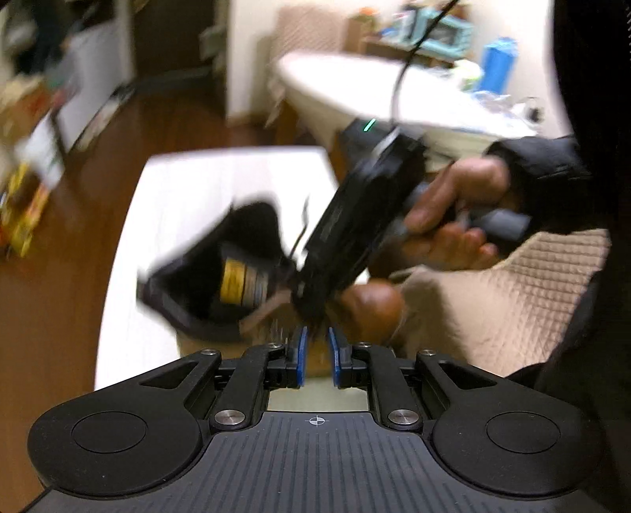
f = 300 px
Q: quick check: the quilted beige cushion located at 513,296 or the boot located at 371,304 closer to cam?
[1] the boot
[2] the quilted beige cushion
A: [1] the boot
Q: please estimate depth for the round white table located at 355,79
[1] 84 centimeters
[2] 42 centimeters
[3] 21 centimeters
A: [1] 84 centimeters
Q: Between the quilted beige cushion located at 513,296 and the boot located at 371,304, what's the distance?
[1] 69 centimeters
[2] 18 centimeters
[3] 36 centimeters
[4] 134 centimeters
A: [1] 69 centimeters
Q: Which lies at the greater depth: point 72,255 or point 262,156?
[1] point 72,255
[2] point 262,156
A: [1] point 72,255
